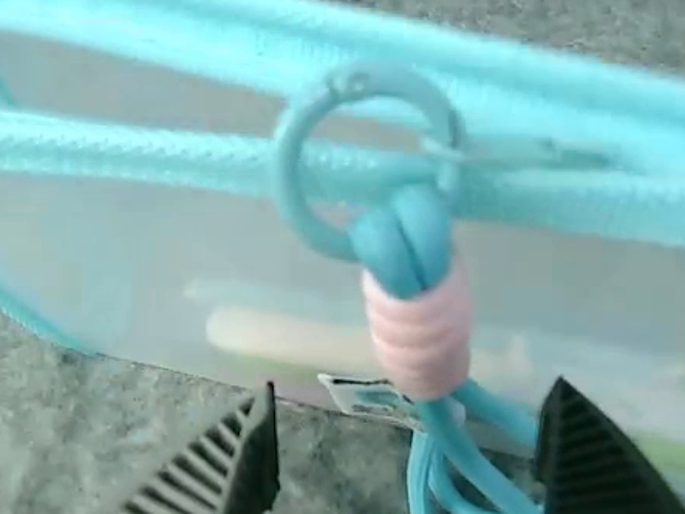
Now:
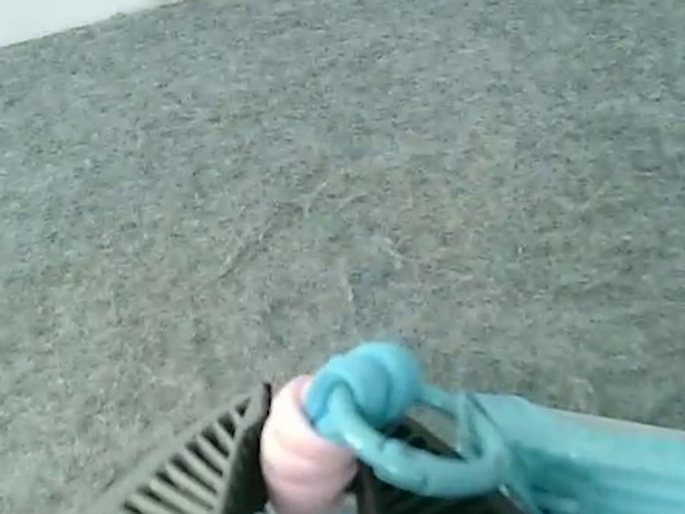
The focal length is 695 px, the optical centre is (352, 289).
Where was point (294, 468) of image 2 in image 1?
moved
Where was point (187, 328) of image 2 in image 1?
out of view
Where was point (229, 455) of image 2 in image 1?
on the gripper
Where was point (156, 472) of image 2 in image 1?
on the gripper
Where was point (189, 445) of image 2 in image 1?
on the gripper
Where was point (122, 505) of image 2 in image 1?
on the gripper
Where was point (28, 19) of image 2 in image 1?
out of view
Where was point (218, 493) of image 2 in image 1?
on the gripper
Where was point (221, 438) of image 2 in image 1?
on the gripper
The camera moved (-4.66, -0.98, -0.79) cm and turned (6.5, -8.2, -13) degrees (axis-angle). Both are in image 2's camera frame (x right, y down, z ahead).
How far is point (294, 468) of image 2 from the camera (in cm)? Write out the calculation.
Match in image 1: it moved, so can't triangulate
Depth ≈ 9.9 cm
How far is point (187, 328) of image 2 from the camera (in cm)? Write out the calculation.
Match in image 1: out of view, so can't triangulate
Depth ≈ 25.7 cm
